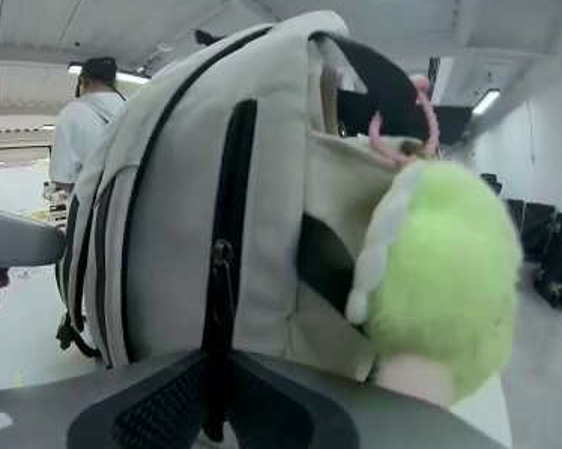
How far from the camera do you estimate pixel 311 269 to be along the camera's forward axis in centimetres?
8.9

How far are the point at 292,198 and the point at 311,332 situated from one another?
0.187ft

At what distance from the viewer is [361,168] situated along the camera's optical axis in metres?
0.10

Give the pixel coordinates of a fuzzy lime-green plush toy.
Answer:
[444,275]

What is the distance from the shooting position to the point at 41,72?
62.81 inches

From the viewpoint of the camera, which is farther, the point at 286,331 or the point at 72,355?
the point at 72,355

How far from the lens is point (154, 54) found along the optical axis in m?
2.25

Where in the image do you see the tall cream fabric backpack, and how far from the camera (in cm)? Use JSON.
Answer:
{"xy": [164, 207], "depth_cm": 10.3}

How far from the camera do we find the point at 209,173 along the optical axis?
0.316 ft

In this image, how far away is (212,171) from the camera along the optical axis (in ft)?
0.32

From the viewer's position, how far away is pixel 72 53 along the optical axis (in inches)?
61.73

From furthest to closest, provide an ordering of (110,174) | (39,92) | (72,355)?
(39,92), (72,355), (110,174)

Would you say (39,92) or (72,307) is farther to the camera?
(39,92)

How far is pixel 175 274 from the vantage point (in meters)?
0.10

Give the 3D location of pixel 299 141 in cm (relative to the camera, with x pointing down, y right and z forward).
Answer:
(-3.3, 0.8, 9.1)

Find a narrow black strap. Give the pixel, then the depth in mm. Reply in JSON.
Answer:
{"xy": [229, 185], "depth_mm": 93}

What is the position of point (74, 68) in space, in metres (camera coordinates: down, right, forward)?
(-1.780, -2.054, 1.507)

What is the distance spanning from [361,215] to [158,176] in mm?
102

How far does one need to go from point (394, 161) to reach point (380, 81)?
0.04m

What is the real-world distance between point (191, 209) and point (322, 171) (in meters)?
0.06
